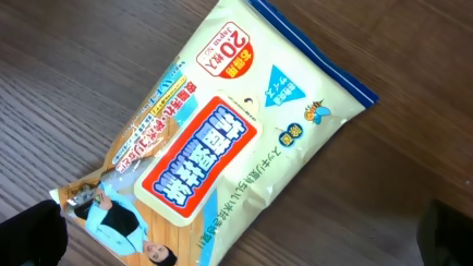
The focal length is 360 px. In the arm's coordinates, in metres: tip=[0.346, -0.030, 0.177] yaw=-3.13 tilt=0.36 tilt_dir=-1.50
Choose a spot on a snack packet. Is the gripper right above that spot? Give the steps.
Snack packet: pixel (253, 99)
Spot straight below the gripper: (245, 120)
Gap right in the picture ≈ 0.005 m
Gap up in the picture ≈ 0.015 m
Picture right, in the arm's axes = (cos(yaw), sin(yaw)) = (cos(-3.13), sin(-3.13)) = (-1.000, -0.012)
Picture up, in the arm's axes = (-sin(yaw), cos(yaw)) = (0.012, -1.000)
Move = gap right × picture right + gap up × picture up = 0.005 × (-1.000, -0.012) + 0.015 × (0.012, -1.000) = (-0.005, -0.015) m
New position = tip + move = (0.346, -0.030) + (-0.005, -0.015) = (0.341, -0.045) m
Length of the move = √((-0.005)² + (-0.015)²) = 0.016 m
Lined up (within 0.02 m)? 0.016 < 0.02, so yes
